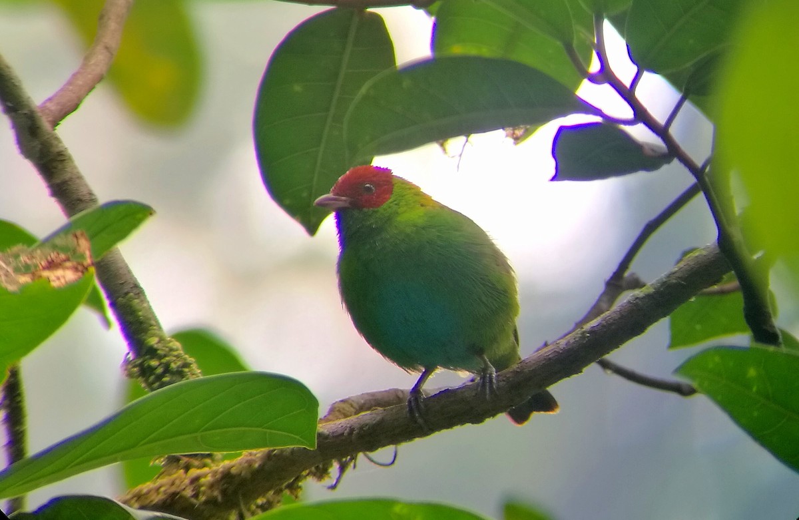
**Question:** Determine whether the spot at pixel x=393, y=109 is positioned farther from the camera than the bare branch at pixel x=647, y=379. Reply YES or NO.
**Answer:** NO

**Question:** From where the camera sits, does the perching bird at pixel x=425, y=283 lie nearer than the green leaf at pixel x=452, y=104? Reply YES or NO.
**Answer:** NO

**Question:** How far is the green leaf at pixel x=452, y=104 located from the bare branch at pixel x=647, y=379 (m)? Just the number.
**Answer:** 0.135

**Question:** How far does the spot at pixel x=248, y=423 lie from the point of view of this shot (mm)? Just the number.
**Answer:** 280

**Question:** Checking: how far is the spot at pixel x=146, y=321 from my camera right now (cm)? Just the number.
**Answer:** 37.7

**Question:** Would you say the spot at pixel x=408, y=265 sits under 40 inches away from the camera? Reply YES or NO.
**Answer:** YES

